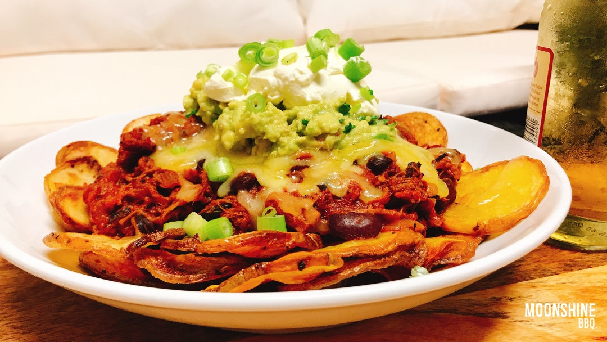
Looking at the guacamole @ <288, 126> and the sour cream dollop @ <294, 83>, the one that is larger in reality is the guacamole.
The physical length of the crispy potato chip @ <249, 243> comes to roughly two inches.
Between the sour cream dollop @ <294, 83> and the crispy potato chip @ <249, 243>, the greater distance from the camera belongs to the sour cream dollop.
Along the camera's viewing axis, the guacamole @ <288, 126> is twelve inches out.
